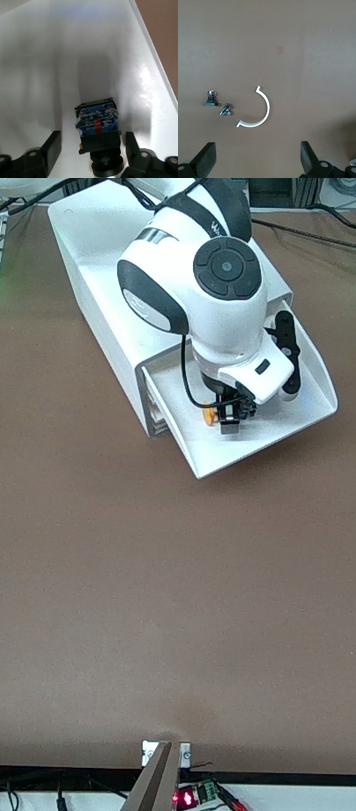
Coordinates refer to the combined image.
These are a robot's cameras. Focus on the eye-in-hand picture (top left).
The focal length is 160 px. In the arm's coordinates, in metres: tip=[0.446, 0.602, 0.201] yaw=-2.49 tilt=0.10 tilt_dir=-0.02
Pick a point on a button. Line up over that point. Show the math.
Button: pixel (96, 125)
Going straight down, the gripper lands at: (94, 138)
Error right in the image ≈ 0.007 m
Error up in the image ≈ 0.025 m
Image right, in the arm's axes = (cos(yaw), sin(yaw)) = (cos(-2.49), sin(-2.49)) = (-0.795, -0.606)
Image up, in the arm's axes = (-sin(yaw), cos(yaw)) = (0.606, -0.795)
Move = error right × image right + error up × image up = 0.007 × (-0.795, -0.606) + 0.025 × (0.606, -0.795) = (0.010, -0.024) m
New position = tip + move = (0.446, 0.602) + (0.010, -0.024) = (0.456, 0.578) m
Distance to move = √(0.010² + (-0.024)²) = 0.026 m
Lined up already (within 0.02 m)? 0.026 ≥ 0.02, so no
